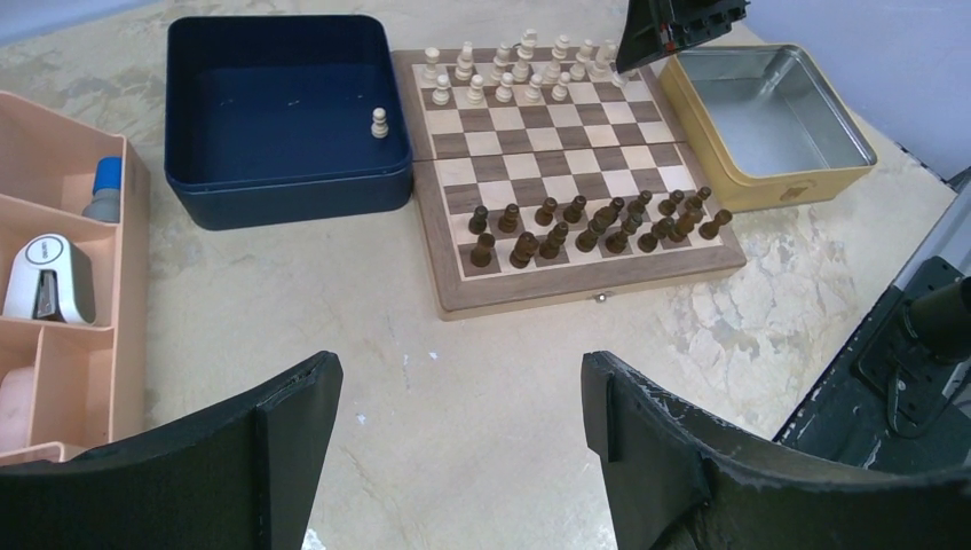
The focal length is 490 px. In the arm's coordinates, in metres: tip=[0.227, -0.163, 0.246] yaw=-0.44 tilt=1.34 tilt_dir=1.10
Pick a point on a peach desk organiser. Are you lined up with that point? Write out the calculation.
Peach desk organiser: pixel (72, 395)
Spot straight below the gripper: (428, 472)
Offset right in the picture ≈ -0.226 m
Offset up in the picture ≈ 0.033 m
Picture right, in the arm's axes = (cos(yaw), sin(yaw)) = (cos(-0.44), sin(-0.44)) = (0.905, -0.426)
Picture up, in the arm's axes = (-sin(yaw), cos(yaw)) = (0.426, 0.905)
Move = offset right * picture right + offset up * picture up = -0.226 * (0.905, -0.426) + 0.033 * (0.426, 0.905) = (-0.190, 0.126) m
Target = tip + move = (0.227, -0.163) + (-0.190, 0.126) = (0.037, -0.037) m
Distance to move = sqrt((-0.190)^2 + 0.126^2) = 0.228 m
Lined up (within 0.02 m)? 0.228 >= 0.02, so no
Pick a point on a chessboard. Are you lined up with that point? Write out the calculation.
Chessboard: pixel (594, 146)
Spot straight below the gripper: (428, 472)
Offset right in the picture ≈ 0.140 m
Offset up in the picture ≈ 0.300 m
Picture right, in the arm's axes = (cos(yaw), sin(yaw)) = (cos(-0.44), sin(-0.44)) = (0.905, -0.426)
Picture up, in the arm's axes = (-sin(yaw), cos(yaw)) = (0.426, 0.905)
Move = offset right * picture right + offset up * picture up = 0.140 * (0.905, -0.426) + 0.300 * (0.426, 0.905) = (0.255, 0.212) m
Target = tip + move = (0.227, -0.163) + (0.255, 0.212) = (0.482, 0.049) m
Distance to move = sqrt(0.255^2 + 0.212^2) = 0.332 m
Lined up (within 0.02 m)? 0.332 >= 0.02, so no
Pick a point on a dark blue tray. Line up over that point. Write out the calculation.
Dark blue tray: pixel (281, 80)
Spot straight below the gripper: (428, 472)
Offset right in the picture ≈ -0.170 m
Offset up in the picture ≈ 0.353 m
Picture right, in the arm's axes = (cos(yaw), sin(yaw)) = (cos(-0.44), sin(-0.44)) = (0.905, -0.426)
Picture up, in the arm's axes = (-sin(yaw), cos(yaw)) = (0.426, 0.905)
Move = offset right * picture right + offset up * picture up = -0.170 * (0.905, -0.426) + 0.353 * (0.426, 0.905) = (-0.003, 0.392) m
Target = tip + move = (0.227, -0.163) + (-0.003, 0.392) = (0.224, 0.229) m
Distance to move = sqrt((-0.003)^2 + 0.392^2) = 0.392 m
Lined up already (within 0.02 m)? 0.392 >= 0.02, so no
